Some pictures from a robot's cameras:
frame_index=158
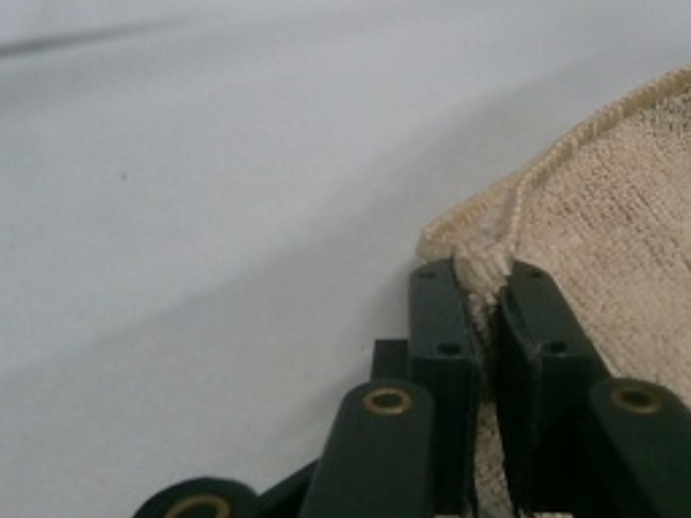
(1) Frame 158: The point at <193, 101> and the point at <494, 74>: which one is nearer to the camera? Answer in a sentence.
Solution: Between the point at <193, 101> and the point at <494, 74>, the one that comes first in depth is the point at <193, 101>.
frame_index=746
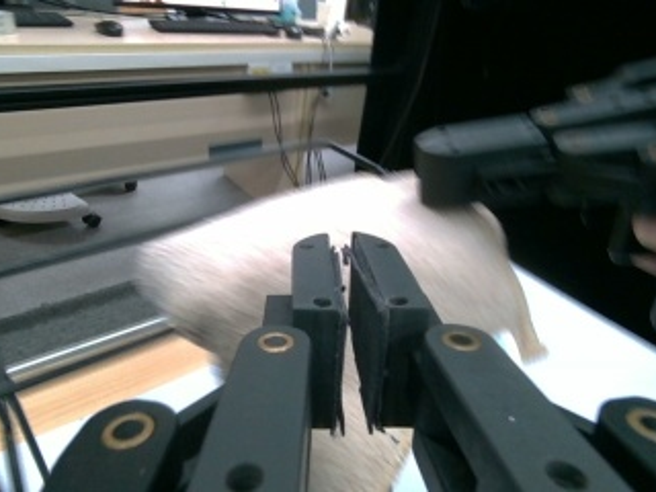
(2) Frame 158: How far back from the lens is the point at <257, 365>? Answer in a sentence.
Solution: The camera is separated from the point at <257, 365> by 11.7 cm.
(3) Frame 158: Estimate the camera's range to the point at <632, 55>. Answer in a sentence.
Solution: Seen from the camera, the point at <632, 55> lies at a depth of 20.8 cm.
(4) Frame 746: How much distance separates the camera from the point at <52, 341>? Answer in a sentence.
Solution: Along the camera's viewing axis, the point at <52, 341> is 119.8 cm out.
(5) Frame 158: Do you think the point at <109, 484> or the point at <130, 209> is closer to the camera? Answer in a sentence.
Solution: Measured from the camera, the closer of the point at <109, 484> and the point at <130, 209> is the point at <109, 484>.
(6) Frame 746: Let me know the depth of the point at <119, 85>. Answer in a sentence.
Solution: Along the camera's viewing axis, the point at <119, 85> is 90.5 cm out.
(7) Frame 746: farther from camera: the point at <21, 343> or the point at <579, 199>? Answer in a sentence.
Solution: Of the point at <21, 343> and the point at <579, 199>, the more distant from the viewpoint is the point at <21, 343>.
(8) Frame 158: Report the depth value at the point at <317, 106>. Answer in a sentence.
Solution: The camera sees the point at <317, 106> at a depth of 15.1 cm.
